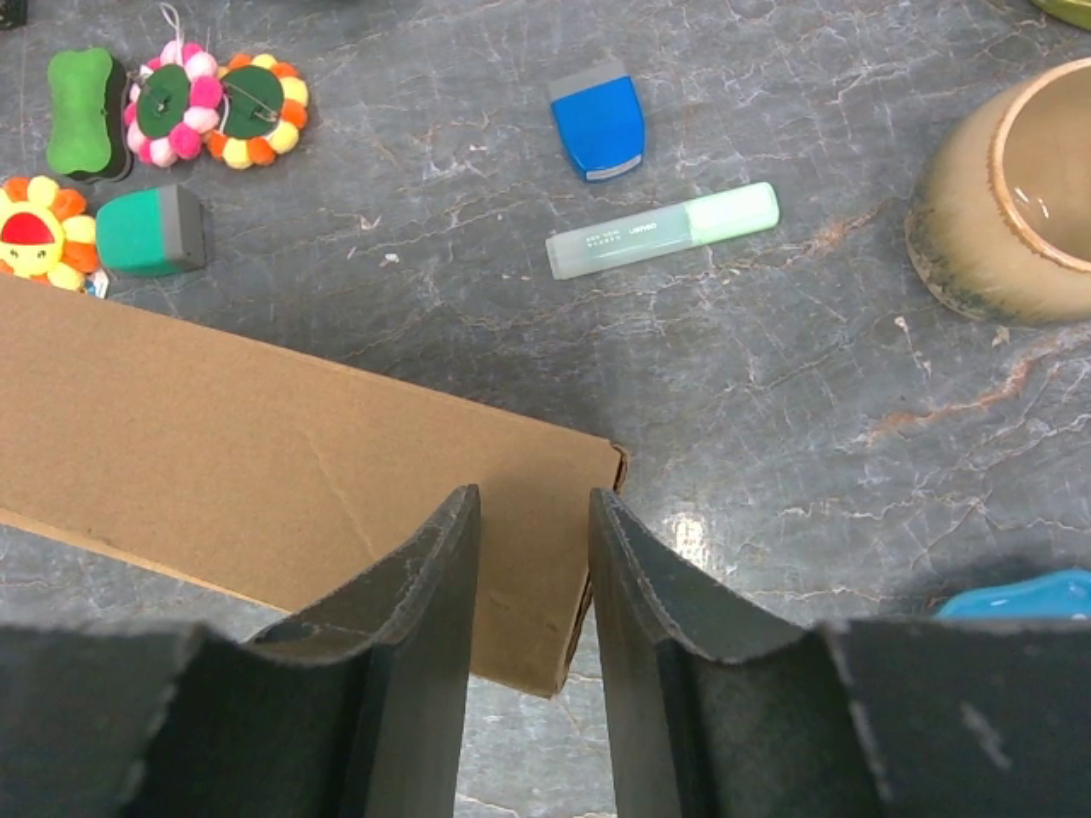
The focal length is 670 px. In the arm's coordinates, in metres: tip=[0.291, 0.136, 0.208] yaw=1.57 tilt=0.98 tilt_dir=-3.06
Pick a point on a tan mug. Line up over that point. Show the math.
Tan mug: at (998, 222)
Spot straight below the gripper: (542, 502)
Gap right in the image ≈ 0.163 m
Gap up in the image ≈ 0.101 m
Image right, in the arm's axes = (cos(yaw), sin(yaw)) = (cos(1.57), sin(1.57)) = (0.001, 1.000)
Image up, in the arm's axes = (-sin(yaw), cos(yaw)) = (-1.000, 0.001)
Move = gap right × image right + gap up × image up = 0.163 × (0.001, 1.000) + 0.101 × (-1.000, 0.001) = (-0.101, 0.163) m
New position = tip + move = (0.291, 0.136) + (-0.101, 0.163) = (0.190, 0.299) m
Distance to move = √((-0.101)² + 0.163²) = 0.192 m
Lined up before moving (within 0.02 m)? 0.192 ≥ 0.02, so no
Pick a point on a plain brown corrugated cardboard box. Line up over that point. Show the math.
Plain brown corrugated cardboard box: at (251, 469)
Spot straight below the gripper: (542, 502)
Gap right in the image ≈ -0.075 m
Gap up in the image ≈ 0.009 m
Image right, in the arm's axes = (cos(yaw), sin(yaw)) = (cos(1.57), sin(1.57)) = (0.001, 1.000)
Image up, in the arm's axes = (-sin(yaw), cos(yaw)) = (-1.000, 0.001)
Move = gap right × image right + gap up × image up = -0.075 × (0.001, 1.000) + 0.009 × (-1.000, 0.001) = (-0.009, -0.075) m
New position = tip + move = (0.291, 0.136) + (-0.009, -0.075) = (0.282, 0.061) m
Distance to move = √((-0.009)² + (-0.075)²) = 0.076 m
Lined up before moving (within 0.02 m)? 0.076 ≥ 0.02, so no
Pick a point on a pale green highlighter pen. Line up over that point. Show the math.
Pale green highlighter pen: at (740, 212)
Spot straight below the gripper: (542, 502)
Gap right in the image ≈ 0.081 m
Gap up in the image ≈ 0.138 m
Image right, in the arm's axes = (cos(yaw), sin(yaw)) = (cos(1.57), sin(1.57)) = (0.001, 1.000)
Image up, in the arm's axes = (-sin(yaw), cos(yaw)) = (-1.000, 0.001)
Move = gap right × image right + gap up × image up = 0.081 × (0.001, 1.000) + 0.138 × (-1.000, 0.001) = (-0.138, 0.081) m
New position = tip + move = (0.291, 0.136) + (-0.138, 0.081) = (0.153, 0.217) m
Distance to move = √((-0.138)² + 0.081²) = 0.160 m
Lined up before moving (within 0.02 m)? 0.160 ≥ 0.02, so no
